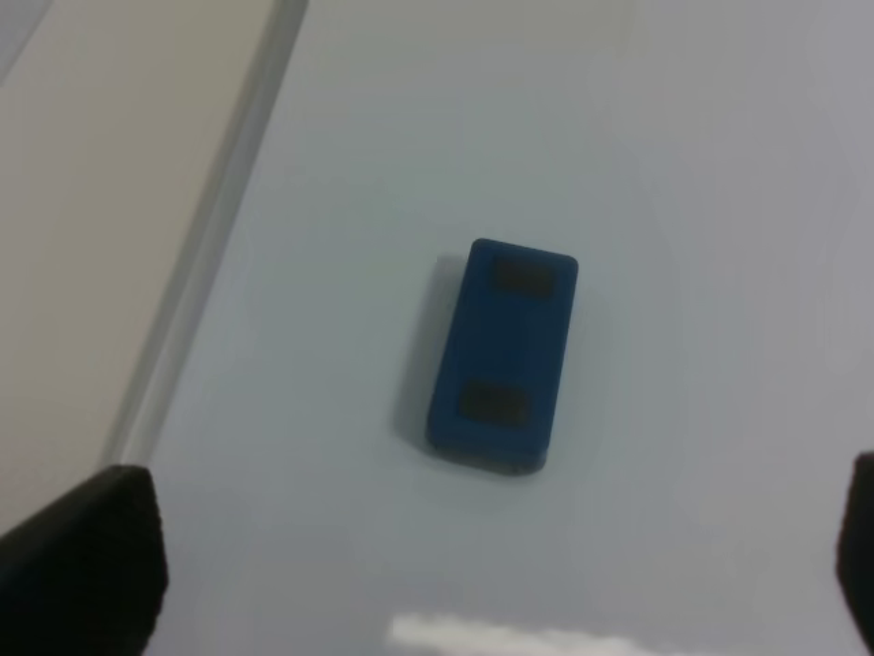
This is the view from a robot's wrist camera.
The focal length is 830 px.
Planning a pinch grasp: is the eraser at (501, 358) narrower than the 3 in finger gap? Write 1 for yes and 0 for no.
1
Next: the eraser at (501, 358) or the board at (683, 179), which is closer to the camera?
eraser
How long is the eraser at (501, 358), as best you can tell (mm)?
111
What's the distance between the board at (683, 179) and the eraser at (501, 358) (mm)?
165
